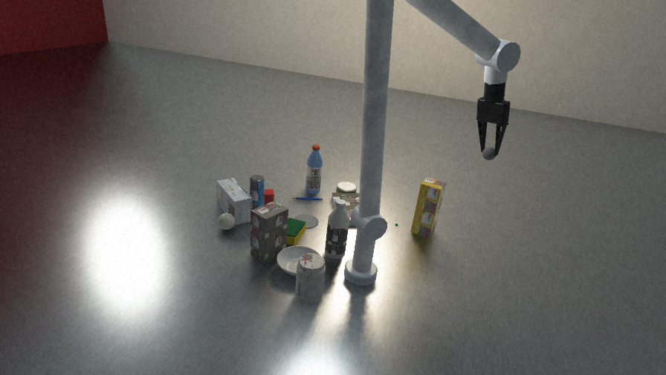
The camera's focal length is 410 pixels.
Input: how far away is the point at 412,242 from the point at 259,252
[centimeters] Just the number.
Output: 54
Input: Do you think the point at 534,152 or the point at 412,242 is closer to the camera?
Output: point at 412,242
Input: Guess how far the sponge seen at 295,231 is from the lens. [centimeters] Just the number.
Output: 135
